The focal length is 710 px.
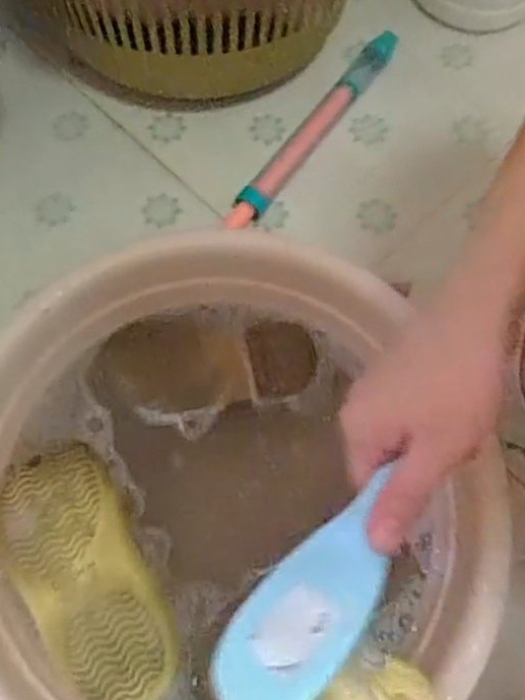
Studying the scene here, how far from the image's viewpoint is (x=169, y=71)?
0.660 meters

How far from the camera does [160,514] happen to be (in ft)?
1.637

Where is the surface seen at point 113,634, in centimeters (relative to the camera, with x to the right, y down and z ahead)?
(-9.2, 17.2, 44.8)

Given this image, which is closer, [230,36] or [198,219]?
[230,36]

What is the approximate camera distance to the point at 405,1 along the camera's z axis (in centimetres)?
75.9

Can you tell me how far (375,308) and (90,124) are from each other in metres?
0.389

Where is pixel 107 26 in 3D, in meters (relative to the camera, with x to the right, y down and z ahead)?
(-0.143, -0.298, 0.619)

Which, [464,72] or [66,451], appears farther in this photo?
[464,72]

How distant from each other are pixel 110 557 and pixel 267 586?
5.71 inches

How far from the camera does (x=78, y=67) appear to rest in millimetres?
699

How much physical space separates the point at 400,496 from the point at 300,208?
38.9cm

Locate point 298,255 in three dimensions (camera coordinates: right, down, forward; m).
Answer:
(0.026, -0.070, 0.517)

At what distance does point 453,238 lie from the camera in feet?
2.223

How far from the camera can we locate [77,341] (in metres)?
0.514

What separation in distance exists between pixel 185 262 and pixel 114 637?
0.252 metres

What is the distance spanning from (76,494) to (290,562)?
17.5 centimetres

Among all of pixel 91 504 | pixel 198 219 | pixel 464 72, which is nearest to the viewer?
pixel 91 504

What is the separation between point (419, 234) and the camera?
686 millimetres

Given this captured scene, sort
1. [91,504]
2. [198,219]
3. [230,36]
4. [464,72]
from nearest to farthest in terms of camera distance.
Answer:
1. [91,504]
2. [230,36]
3. [198,219]
4. [464,72]

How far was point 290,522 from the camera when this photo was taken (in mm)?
501

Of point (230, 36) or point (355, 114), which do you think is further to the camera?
point (355, 114)

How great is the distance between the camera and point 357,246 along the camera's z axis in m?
0.676

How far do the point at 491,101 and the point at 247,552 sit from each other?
524 millimetres
